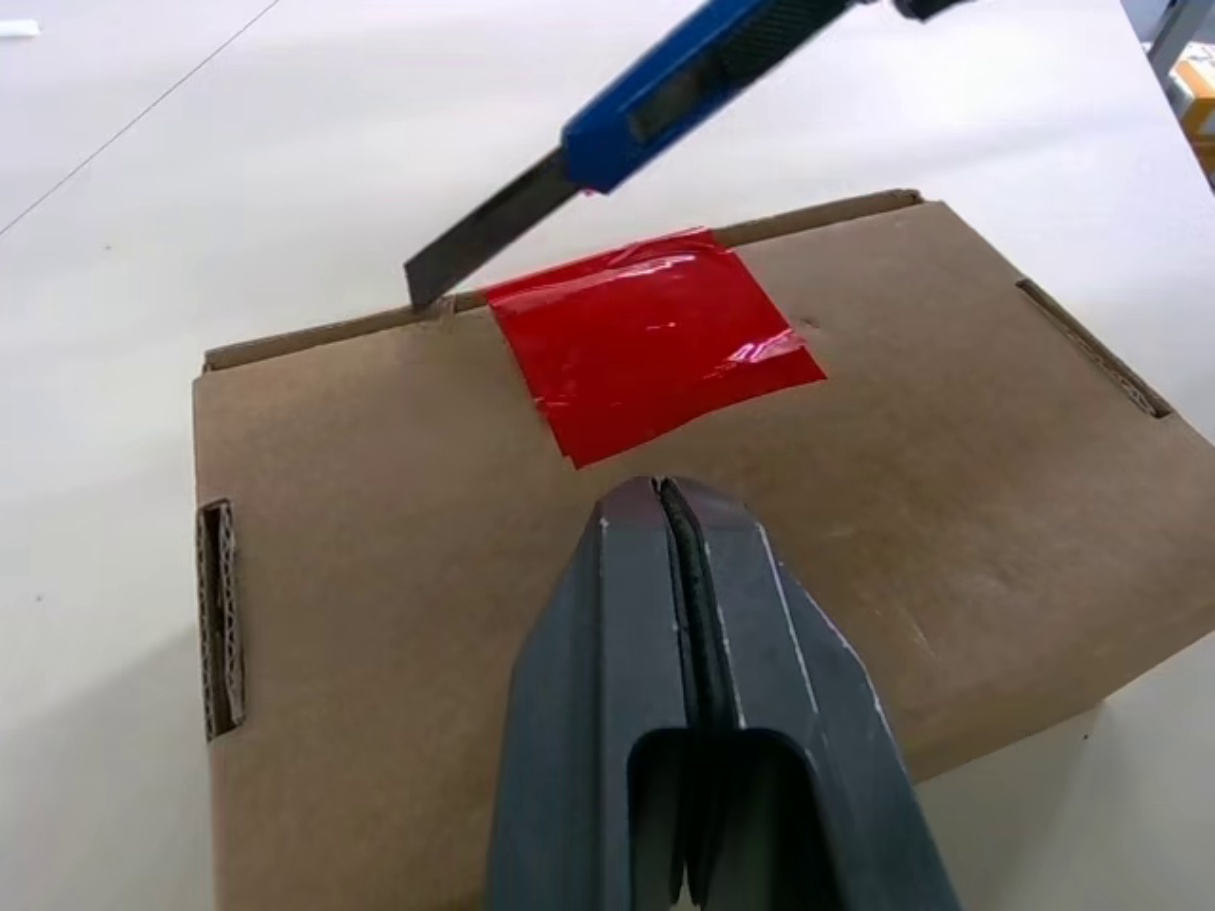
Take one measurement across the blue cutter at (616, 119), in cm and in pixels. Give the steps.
Physical size ≈ 1.2 cm
Endpoints: (599, 96), (647, 162)
Apparent size = sqrt((647 - 599)^2 + (162 - 96)^2) = 82 px
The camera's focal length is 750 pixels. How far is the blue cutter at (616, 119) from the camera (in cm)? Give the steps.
Depth = focal length * physical size / apparent size = 750 * 1.2 / 82 = 11.0 cm
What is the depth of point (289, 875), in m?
0.08
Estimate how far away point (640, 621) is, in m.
0.07
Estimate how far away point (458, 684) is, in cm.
9.3
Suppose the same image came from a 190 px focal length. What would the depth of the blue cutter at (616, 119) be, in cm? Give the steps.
Depth = focal length * physical size / apparent size = 190 * 1.2 / 82 = 2.8 cm
